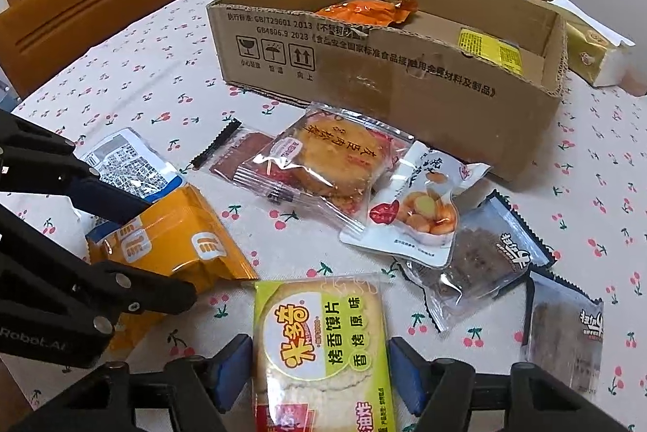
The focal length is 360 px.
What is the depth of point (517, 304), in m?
0.176
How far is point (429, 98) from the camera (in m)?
0.197
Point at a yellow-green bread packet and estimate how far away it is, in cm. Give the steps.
Pixel: (321, 381)
Edge pixels: (255, 363), (387, 361)
Apparent span = √((387 − 255)² + (363 − 361)²) = 132 px
Real span ≈ 5.0 cm
Depth = focal length × real span ÷ apparent span = 360 × 5.0 ÷ 132 = 13.6 cm
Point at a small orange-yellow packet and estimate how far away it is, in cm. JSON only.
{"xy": [372, 11], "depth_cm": 29.2}
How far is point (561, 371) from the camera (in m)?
0.141
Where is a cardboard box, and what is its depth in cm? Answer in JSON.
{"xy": [410, 77], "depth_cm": 19.2}
